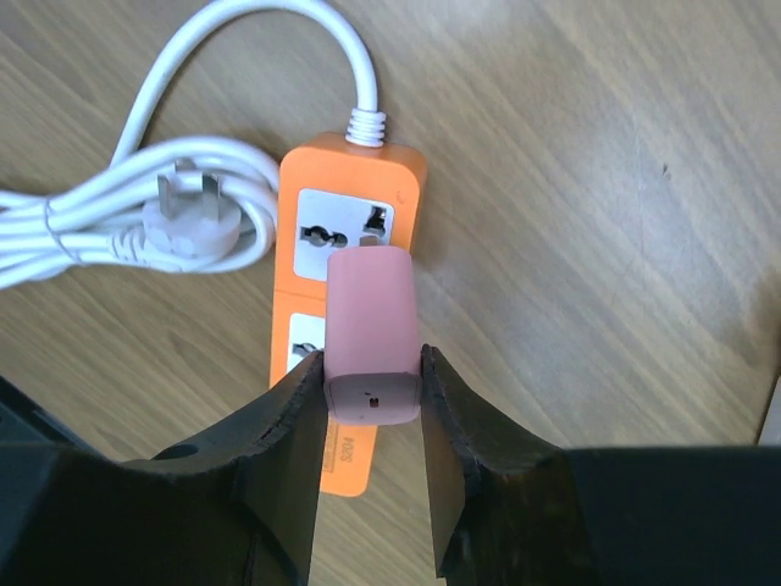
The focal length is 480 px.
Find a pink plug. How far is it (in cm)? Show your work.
Position in the image: (372, 338)
Endpoints: (372, 245), (372, 424)
Apparent size = 424 - 245 = 179 px
True size ~ 5.5 cm
Depth = focal length * true size / apparent size = 480 * 5.5 / 179 = 14.7 cm
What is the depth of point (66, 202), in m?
0.191
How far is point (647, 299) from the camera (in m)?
0.202
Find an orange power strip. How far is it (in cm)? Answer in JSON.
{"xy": [345, 192], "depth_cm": 16.3}
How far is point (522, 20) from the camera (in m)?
0.165
